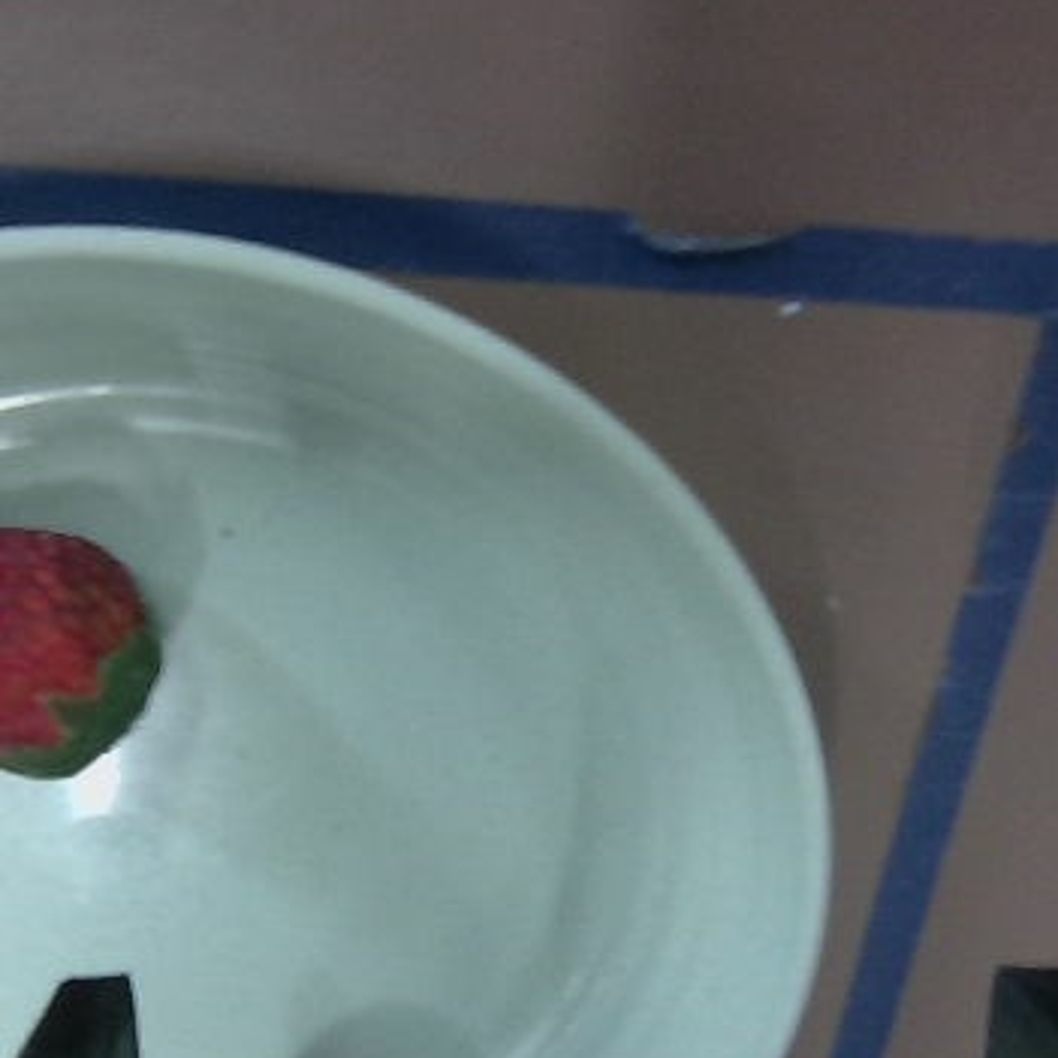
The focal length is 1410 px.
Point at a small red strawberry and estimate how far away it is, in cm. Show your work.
Position in the image: (28, 649)
Edge pixels: (22, 529), (22, 773)
Size in the image = 773 - 529 = 244 px
Actual size: about 3.2 cm
Depth = focal length * actual size / size in the image = 1410 * 3.2 / 244 = 18.5 cm
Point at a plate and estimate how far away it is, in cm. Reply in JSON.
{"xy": [456, 821], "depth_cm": 21.7}
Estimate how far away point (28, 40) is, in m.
0.169
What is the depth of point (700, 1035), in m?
0.225
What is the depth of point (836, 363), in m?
0.192
